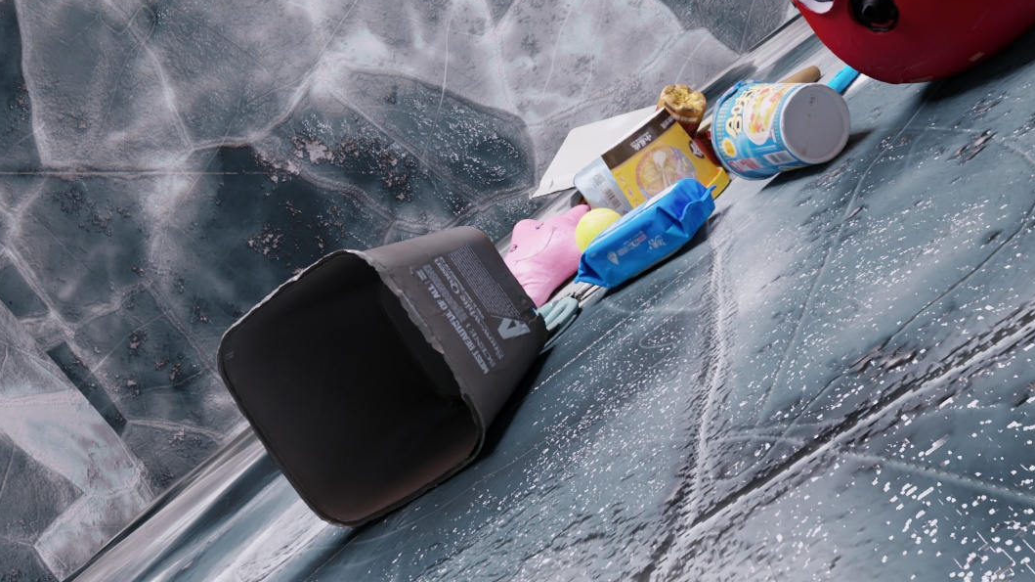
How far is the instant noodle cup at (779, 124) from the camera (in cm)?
82.2
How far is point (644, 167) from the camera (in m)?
1.176
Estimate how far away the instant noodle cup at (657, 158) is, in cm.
103.8
